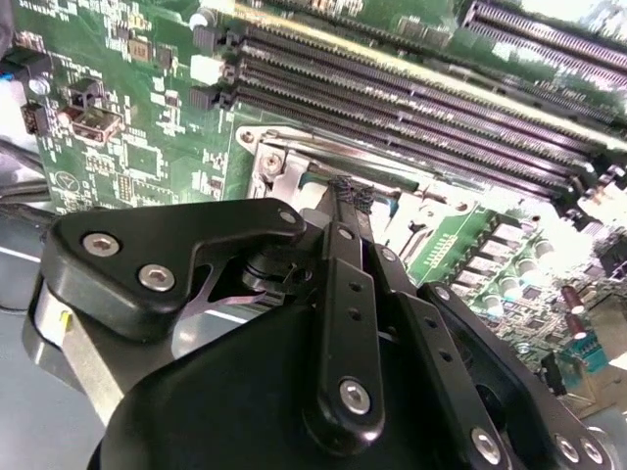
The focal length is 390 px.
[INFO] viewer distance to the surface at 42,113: 16.5 centimetres
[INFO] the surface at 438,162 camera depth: 14.9 centimetres
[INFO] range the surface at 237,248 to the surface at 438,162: 9.0 centimetres
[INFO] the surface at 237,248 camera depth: 9.8 centimetres
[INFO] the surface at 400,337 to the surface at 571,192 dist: 10.3 centimetres
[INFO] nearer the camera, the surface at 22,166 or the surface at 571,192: the surface at 571,192
